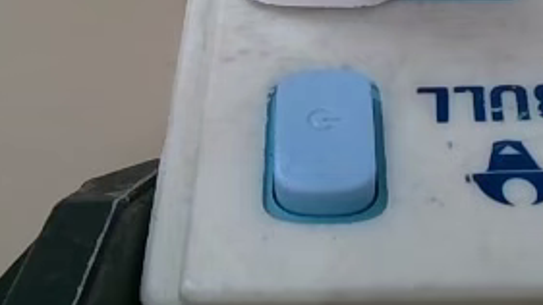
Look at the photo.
[INFO] gripper opening for the blue switch at <323, 120>: 0.011 meters
[INFO] line length the power strip at <509, 246> to the blue switch at <323, 120>: 0.022 meters
[INFO] depth at the blue switch at <323, 120>: 0.079 meters
